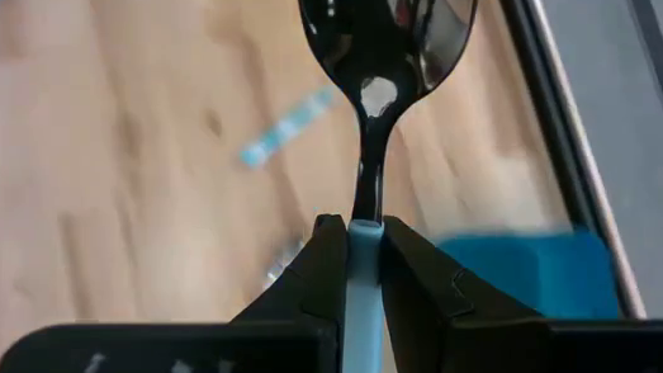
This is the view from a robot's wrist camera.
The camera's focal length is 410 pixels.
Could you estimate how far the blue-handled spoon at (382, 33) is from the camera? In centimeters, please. Approx. 10.0cm.
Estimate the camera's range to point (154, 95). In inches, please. Approx. 12.9in.
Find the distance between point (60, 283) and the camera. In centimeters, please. Approx. 30.5cm.
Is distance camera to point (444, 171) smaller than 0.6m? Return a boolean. True
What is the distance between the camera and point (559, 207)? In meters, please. Approx. 0.358m.
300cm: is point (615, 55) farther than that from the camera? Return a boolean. False
